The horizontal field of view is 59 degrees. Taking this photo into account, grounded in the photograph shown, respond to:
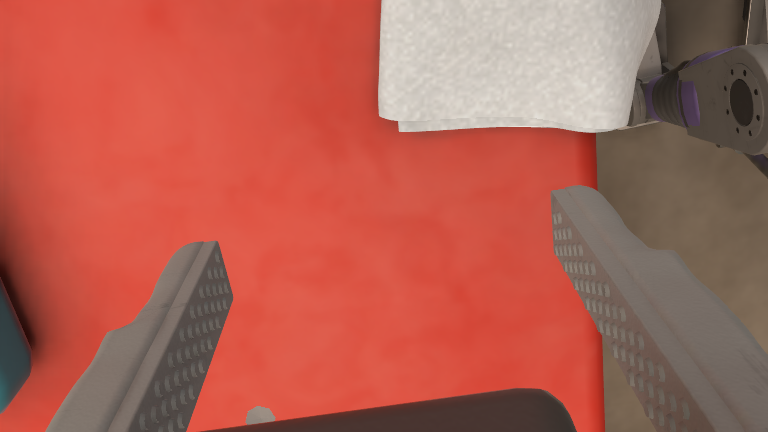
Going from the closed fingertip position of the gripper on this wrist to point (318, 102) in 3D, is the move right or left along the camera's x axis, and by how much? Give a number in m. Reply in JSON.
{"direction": "left", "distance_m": 0.025}

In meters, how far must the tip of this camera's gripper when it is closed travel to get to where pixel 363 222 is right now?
0.10

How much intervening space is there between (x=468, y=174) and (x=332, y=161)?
5.3 centimetres

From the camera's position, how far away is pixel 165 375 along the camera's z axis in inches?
4.78

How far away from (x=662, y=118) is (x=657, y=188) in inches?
9.46

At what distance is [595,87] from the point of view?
23.8 centimetres

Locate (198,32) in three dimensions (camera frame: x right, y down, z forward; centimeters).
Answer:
(-6.6, -6.5, 24.2)

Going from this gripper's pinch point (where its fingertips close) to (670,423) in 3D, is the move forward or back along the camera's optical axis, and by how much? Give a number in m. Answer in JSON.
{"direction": "back", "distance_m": 0.068}

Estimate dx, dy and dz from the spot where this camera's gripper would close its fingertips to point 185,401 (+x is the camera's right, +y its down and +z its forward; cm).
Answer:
(-3.8, 2.7, -4.1)

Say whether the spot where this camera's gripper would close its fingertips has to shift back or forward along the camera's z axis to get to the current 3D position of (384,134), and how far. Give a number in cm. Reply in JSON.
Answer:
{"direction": "forward", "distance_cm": 9.0}

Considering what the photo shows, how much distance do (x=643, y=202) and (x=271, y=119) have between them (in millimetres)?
952

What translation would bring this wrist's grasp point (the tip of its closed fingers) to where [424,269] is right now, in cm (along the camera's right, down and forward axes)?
(1.6, 1.5, 11.3)

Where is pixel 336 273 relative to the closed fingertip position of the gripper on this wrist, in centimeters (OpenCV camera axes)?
(-2.0, 1.7, 11.3)

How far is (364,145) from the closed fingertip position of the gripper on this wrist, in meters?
0.10

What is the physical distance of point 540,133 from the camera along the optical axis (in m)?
0.26

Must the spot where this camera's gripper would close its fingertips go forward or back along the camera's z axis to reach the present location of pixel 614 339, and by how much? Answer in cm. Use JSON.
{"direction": "back", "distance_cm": 4.2}

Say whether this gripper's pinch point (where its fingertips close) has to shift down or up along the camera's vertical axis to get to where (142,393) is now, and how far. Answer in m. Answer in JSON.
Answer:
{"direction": "down", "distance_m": 0.022}

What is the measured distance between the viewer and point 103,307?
28.5 cm

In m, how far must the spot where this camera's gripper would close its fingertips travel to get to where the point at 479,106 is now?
0.10

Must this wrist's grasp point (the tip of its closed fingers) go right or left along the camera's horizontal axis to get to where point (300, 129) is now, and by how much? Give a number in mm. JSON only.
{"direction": "left", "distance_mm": 32}
